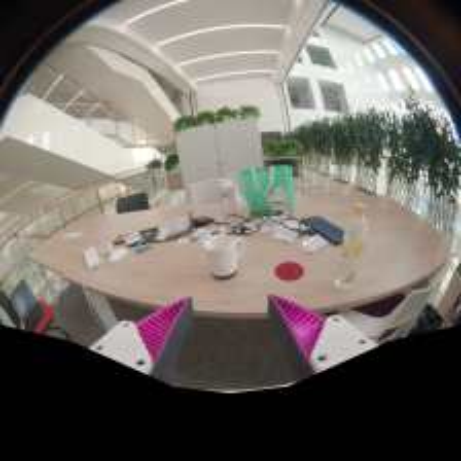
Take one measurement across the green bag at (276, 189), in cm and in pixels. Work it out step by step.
True size ≈ 26.1 cm
Opposite edges: (245, 193), (294, 188)
Size in pixels = √((294 − 245)² + (193 − 188)²) = 49 px
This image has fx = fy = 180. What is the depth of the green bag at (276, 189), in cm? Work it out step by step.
Distance = focal length × true size / size in pixels = 180 × 26.1 / 49 = 95.9 cm
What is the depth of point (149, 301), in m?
0.443
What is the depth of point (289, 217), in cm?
84.0
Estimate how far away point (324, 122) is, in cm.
327.1
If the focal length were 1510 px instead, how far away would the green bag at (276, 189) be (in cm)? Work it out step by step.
Distance = focal length × true size / size in pixels = 1510 × 26.1 / 49 = 804.3 cm
